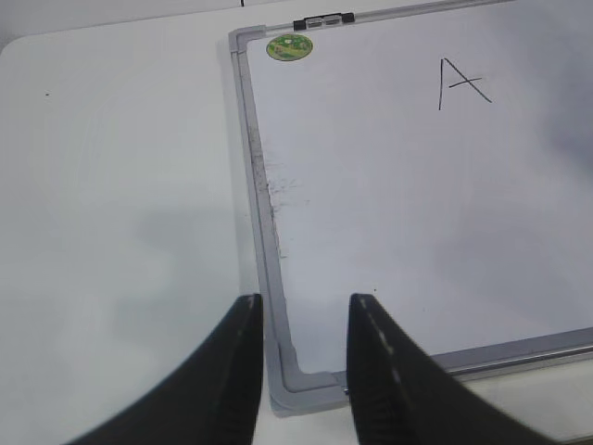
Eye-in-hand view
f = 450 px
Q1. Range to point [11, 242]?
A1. around 39.5cm

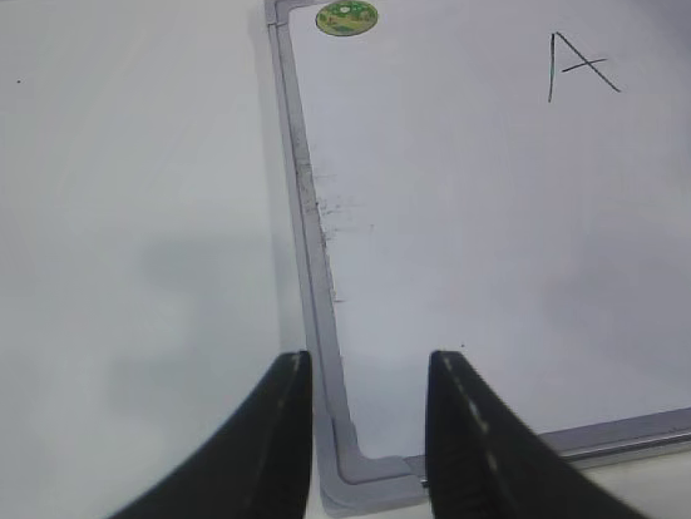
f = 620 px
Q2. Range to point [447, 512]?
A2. around 10.1cm

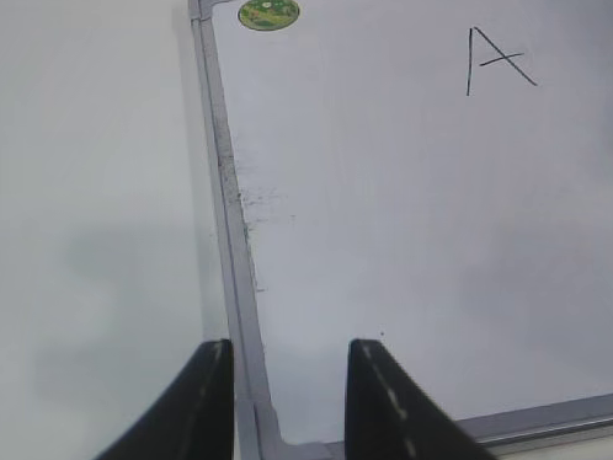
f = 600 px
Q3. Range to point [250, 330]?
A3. around 34.0cm

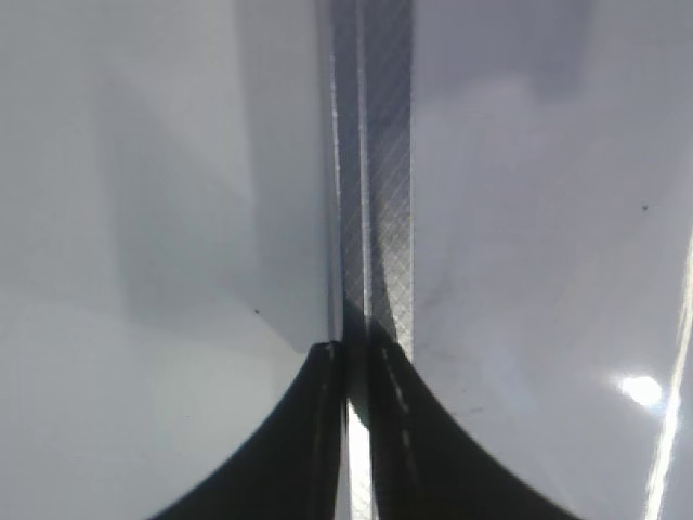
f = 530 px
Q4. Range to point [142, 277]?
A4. around 12.5cm

